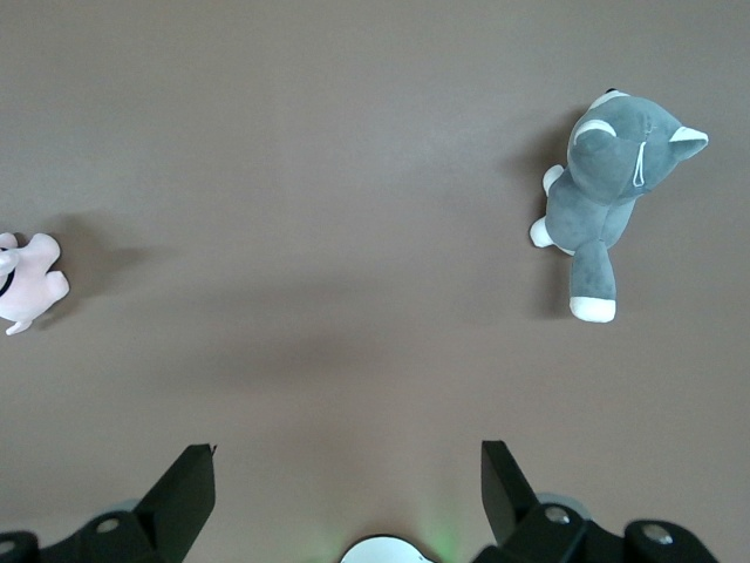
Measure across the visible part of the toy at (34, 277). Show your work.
Actual size ≈ 11.2 cm
Endpoints: (34, 236), (34, 318)
Size in pixels = 318 - 236 = 82 px
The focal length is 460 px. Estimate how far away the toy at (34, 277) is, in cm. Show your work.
Distance from the camera = focal length · actual size / size in pixels = 460 · 11.2 / 82 = 62.8 cm
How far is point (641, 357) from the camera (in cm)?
66.2
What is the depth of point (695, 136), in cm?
45.8
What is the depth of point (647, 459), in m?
0.693
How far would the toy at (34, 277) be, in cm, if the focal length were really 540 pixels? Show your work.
Distance from the camera = focal length · actual size / size in pixels = 540 · 11.2 / 82 = 73.8 cm
